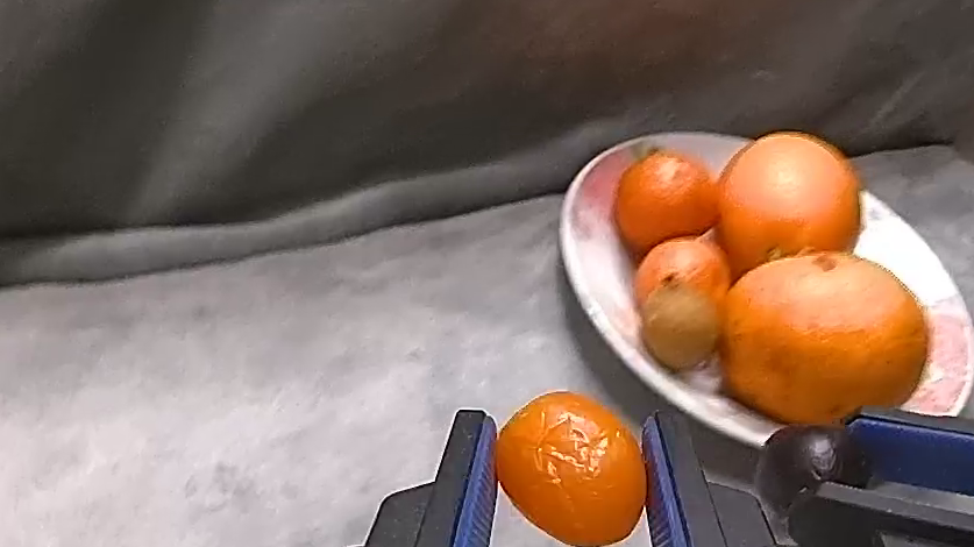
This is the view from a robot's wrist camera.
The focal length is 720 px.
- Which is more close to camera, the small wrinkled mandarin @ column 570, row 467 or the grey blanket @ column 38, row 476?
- the small wrinkled mandarin
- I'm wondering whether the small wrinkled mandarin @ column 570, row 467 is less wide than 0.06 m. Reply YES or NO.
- YES
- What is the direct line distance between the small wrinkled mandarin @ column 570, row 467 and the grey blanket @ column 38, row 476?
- about 170 mm
